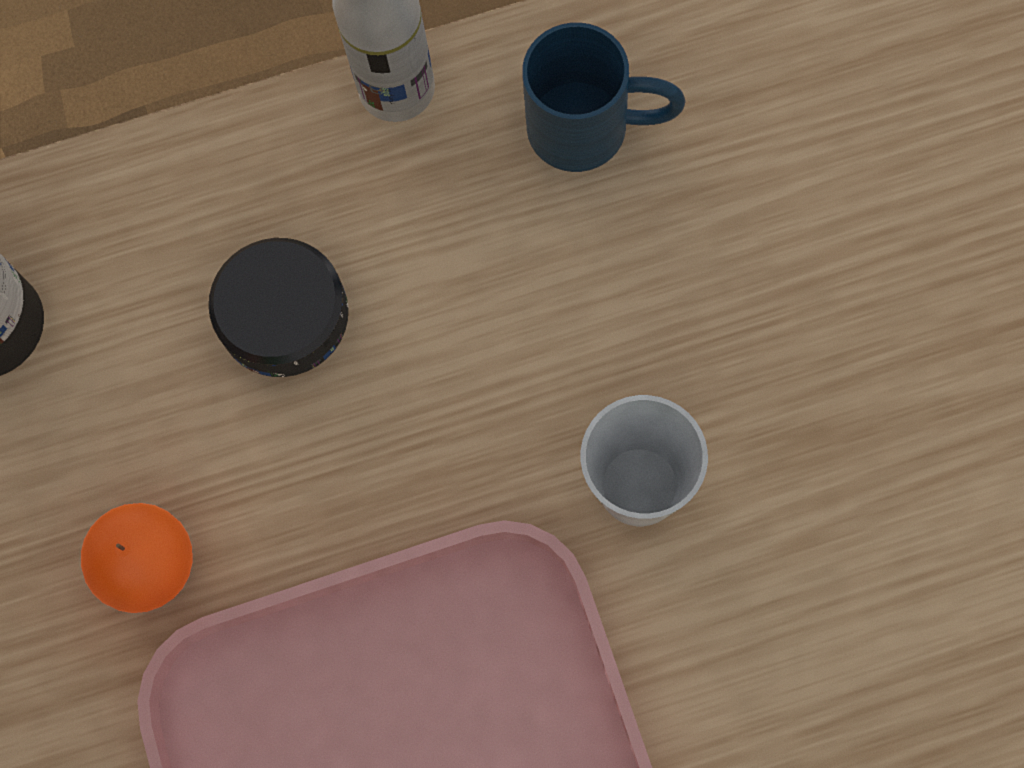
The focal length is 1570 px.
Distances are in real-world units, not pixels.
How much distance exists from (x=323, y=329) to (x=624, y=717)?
299 mm

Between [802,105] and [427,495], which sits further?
[802,105]

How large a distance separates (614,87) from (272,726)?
460 mm

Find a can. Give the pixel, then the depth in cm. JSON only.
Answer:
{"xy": [278, 307], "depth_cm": 98.0}

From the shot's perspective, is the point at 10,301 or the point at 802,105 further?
the point at 802,105

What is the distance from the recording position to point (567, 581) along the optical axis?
0.956 metres

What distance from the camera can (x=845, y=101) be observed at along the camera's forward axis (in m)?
1.041

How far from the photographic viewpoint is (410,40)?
0.963m

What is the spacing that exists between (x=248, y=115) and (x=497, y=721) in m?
0.436

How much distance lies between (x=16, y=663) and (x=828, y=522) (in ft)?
1.659

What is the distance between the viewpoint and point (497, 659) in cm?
94.4

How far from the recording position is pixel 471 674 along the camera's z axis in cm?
94.2

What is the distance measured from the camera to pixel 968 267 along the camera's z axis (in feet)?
3.295

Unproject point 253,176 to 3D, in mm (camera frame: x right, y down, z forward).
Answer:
(-173, -138, 1044)

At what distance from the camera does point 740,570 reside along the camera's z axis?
37.63 inches

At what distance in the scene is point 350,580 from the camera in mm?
942

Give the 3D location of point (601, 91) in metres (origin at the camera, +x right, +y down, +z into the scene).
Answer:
(0.060, -0.196, 1.046)
